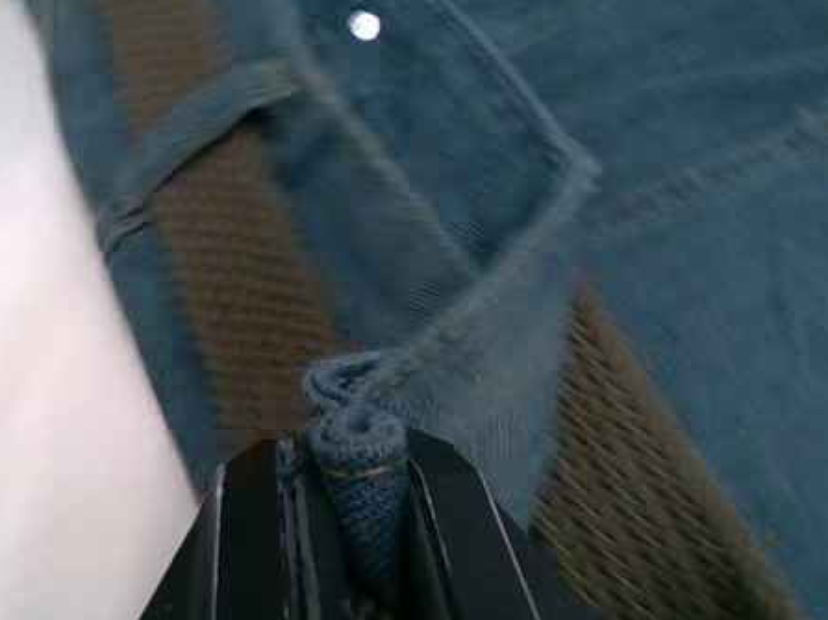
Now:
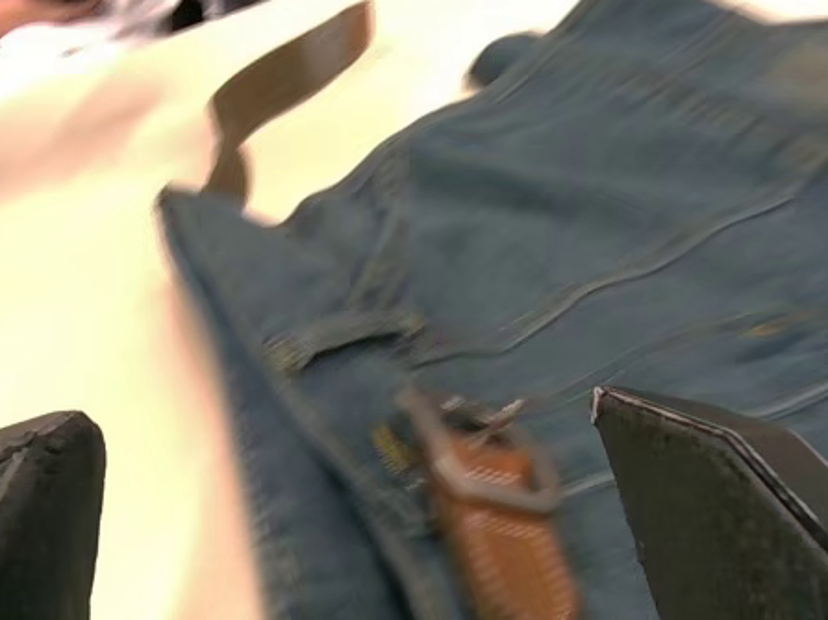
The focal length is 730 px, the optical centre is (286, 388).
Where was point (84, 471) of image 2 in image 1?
on the gripper
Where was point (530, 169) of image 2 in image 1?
out of view
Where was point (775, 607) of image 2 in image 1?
on the gripper
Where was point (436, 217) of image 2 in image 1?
out of view
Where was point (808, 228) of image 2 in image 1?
out of view
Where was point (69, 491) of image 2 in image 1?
on the gripper
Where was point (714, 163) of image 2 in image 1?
out of view
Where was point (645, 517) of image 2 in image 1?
on the gripper
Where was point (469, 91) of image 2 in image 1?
out of view
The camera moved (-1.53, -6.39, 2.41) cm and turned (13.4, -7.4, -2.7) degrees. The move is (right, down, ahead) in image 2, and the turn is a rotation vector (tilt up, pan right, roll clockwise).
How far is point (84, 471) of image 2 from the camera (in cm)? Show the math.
Same point in image 1: it moves with the camera, so can't triangulate
Depth by eye ≈ 9.0 cm
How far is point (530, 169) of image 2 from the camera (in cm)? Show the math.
Same point in image 1: out of view, so can't triangulate
Depth by eye ≈ 33.7 cm
